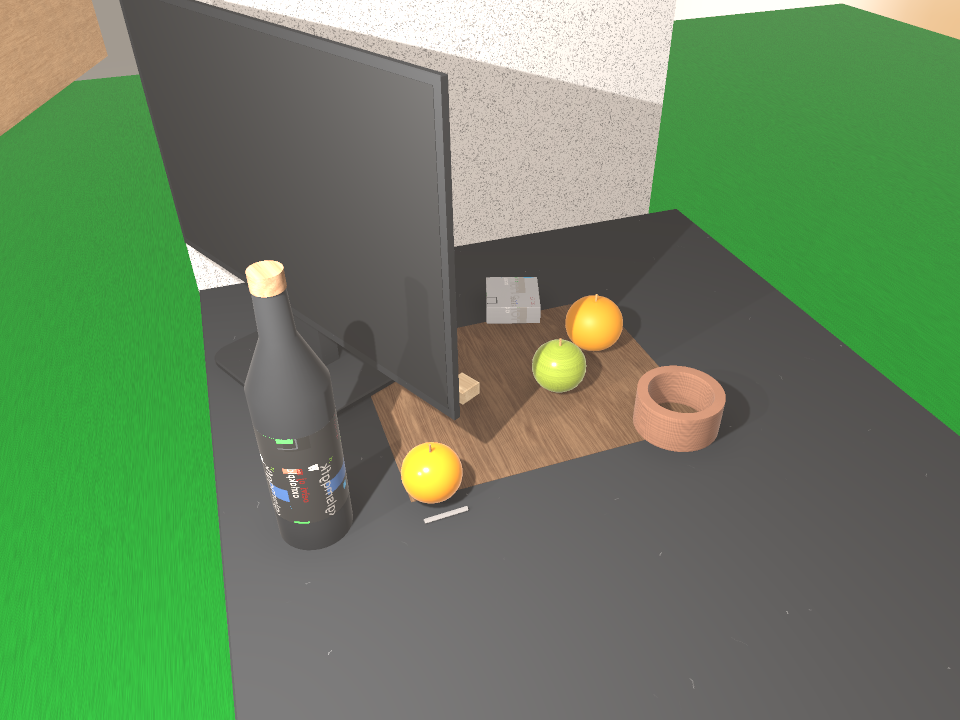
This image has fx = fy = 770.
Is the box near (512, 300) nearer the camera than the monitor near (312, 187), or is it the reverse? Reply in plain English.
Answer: The nearer one is the monitor.
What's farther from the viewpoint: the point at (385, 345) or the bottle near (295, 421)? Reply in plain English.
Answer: Looks like the point at (385, 345).
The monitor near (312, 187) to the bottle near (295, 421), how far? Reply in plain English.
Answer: Approximately 26.7 cm.
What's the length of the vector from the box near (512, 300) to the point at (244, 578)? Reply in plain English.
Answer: Around 53.0 cm, point to point.
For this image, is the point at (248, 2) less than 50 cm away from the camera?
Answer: No.
